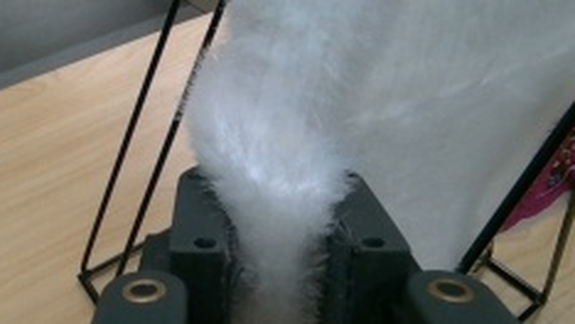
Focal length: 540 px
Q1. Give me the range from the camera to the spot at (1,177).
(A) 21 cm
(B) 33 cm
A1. (B) 33 cm

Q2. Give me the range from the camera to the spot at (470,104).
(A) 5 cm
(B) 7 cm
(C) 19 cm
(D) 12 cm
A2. (D) 12 cm

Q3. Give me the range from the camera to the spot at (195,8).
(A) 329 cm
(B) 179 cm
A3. (B) 179 cm

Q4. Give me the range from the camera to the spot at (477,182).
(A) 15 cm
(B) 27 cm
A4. (A) 15 cm

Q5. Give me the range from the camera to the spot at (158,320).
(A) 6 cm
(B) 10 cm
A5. (A) 6 cm

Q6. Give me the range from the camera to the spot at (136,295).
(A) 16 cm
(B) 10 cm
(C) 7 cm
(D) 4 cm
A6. (C) 7 cm

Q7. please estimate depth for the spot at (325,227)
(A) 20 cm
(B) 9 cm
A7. (B) 9 cm

